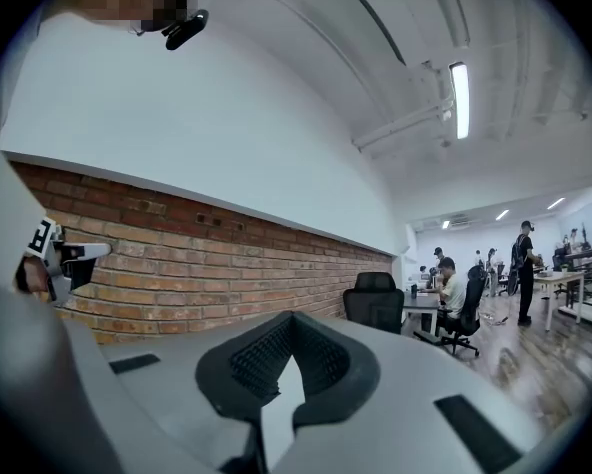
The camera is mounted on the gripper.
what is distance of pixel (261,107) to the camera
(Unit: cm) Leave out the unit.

71.7

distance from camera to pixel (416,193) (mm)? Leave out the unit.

2383

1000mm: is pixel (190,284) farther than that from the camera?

no

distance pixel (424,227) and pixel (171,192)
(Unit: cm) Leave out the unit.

568.6

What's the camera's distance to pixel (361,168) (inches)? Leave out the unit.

66.9

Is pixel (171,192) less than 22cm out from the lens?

no

